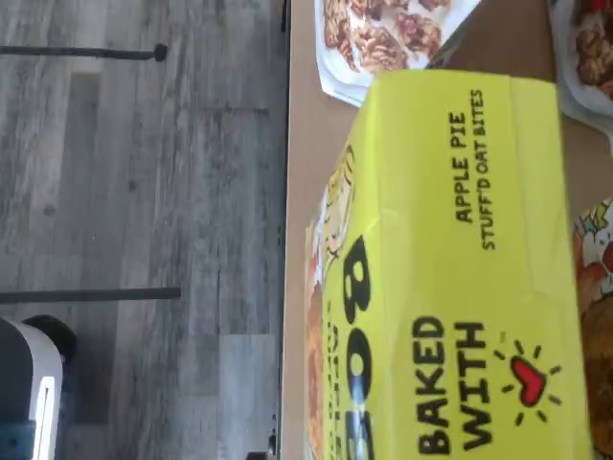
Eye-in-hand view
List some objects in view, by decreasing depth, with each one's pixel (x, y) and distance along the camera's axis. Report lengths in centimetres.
1. white and black device: [34, 353]; 64.5 cm
2. colorful food package: [582, 30]; 28.9 cm
3. colorful food package: [356, 40]; 25.9 cm
4. colorful food package: [442, 316]; 12.8 cm

